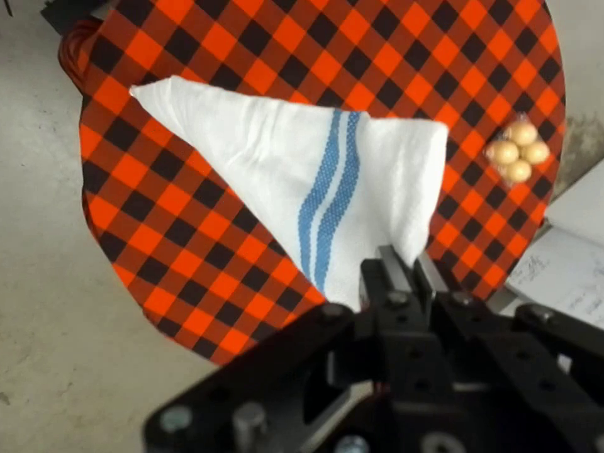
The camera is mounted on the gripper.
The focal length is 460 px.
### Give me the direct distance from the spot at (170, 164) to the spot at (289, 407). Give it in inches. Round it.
It's about 27 inches.

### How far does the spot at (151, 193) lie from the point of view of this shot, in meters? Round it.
About 0.75 meters from the camera.

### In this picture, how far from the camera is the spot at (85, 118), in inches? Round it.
It's 27 inches away.

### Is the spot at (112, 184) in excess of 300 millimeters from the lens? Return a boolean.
True

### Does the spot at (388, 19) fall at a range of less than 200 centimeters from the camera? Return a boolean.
True

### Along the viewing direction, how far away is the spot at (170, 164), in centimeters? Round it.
The camera is 75 centimeters from the spot at (170, 164).

